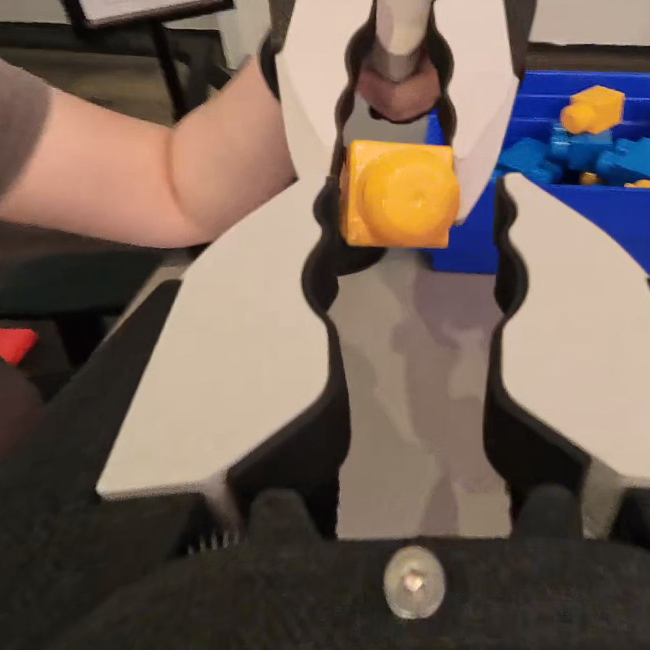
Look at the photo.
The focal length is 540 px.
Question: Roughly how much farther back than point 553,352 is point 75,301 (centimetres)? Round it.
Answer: ~57 cm.

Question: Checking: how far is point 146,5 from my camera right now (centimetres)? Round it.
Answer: ~82 cm.

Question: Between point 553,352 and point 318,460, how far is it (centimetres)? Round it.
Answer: ~4 cm.

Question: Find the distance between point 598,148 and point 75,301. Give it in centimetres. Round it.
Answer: ~57 cm.

